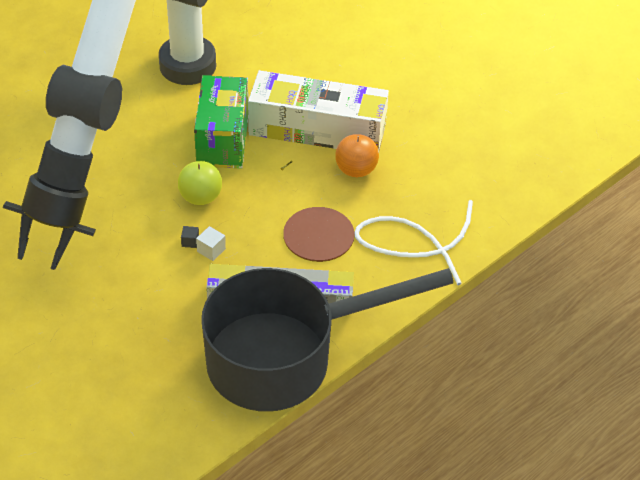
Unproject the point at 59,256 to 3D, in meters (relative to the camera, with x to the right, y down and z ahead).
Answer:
(-0.351, 0.022, 1.914)

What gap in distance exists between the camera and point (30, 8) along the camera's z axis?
2.402 meters

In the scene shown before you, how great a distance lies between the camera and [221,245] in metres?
2.040

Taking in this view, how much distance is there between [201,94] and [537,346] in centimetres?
120.0

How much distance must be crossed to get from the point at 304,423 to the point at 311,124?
932 mm

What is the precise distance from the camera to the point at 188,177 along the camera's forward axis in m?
2.073

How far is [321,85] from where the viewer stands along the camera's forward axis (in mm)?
2183

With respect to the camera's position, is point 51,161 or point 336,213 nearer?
point 51,161

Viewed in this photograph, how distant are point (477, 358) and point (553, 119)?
90.3 centimetres

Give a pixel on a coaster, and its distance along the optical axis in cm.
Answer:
(318, 234), 207.4 cm

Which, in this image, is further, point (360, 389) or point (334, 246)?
point (360, 389)

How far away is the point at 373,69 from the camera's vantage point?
2.319m

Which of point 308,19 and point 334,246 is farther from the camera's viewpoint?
point 308,19

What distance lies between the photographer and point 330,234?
6.806 feet

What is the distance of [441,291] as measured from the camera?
2.013 m

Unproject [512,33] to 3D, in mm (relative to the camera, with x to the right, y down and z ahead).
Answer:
(323, -346, 2386)

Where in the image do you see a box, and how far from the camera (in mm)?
(222, 121), 2118 mm

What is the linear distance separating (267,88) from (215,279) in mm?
360

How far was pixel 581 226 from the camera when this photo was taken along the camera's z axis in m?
3.293
